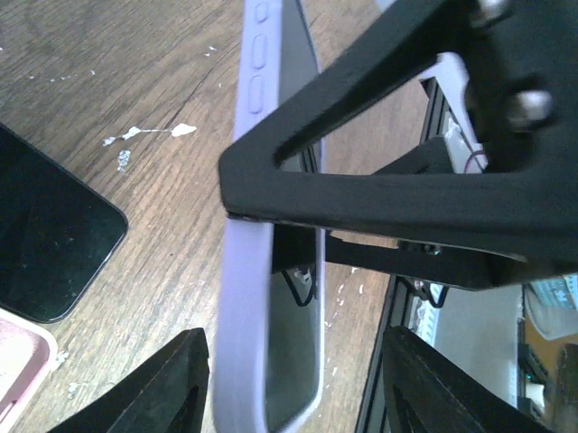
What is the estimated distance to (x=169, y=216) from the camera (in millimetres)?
237

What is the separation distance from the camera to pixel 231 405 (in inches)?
3.15

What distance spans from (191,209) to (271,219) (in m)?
0.182

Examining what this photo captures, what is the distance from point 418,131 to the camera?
555 mm

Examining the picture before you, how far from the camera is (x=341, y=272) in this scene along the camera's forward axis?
1.186ft

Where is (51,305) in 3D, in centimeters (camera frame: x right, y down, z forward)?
(-12.2, 4.3, 17.7)

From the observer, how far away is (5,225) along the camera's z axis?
6.61 inches

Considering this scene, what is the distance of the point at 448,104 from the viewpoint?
677 mm

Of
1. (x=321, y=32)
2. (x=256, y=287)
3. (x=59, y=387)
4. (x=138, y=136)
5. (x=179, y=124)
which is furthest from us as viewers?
(x=321, y=32)

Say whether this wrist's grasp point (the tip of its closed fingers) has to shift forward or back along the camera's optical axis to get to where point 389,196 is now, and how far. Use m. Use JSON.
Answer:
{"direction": "back", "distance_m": 0.029}

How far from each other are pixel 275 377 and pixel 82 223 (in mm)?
154

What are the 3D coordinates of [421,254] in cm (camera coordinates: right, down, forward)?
(5.4, 1.5, 14.9)

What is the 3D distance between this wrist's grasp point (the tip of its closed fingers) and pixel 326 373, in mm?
253

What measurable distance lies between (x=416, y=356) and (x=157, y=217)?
0.649ft

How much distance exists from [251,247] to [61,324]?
0.515 feet

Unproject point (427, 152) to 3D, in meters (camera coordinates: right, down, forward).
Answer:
(0.061, -0.030, 0.159)

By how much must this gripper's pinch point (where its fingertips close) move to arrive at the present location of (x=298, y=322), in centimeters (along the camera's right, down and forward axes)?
(0.1, -0.2, 1.9)

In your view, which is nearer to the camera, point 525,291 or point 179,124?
point 179,124

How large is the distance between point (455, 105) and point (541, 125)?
0.712 m

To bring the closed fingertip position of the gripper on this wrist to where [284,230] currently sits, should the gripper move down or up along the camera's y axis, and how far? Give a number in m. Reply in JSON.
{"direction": "up", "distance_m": 0.032}

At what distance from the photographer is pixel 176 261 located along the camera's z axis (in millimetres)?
236

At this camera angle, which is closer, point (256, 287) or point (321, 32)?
point (256, 287)

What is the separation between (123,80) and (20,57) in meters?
0.054

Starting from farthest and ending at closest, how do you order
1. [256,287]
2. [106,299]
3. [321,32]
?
[321,32], [106,299], [256,287]

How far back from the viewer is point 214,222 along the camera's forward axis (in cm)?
26.2

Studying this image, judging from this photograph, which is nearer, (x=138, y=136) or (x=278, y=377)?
(x=278, y=377)

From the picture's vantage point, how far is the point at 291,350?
10.6 cm
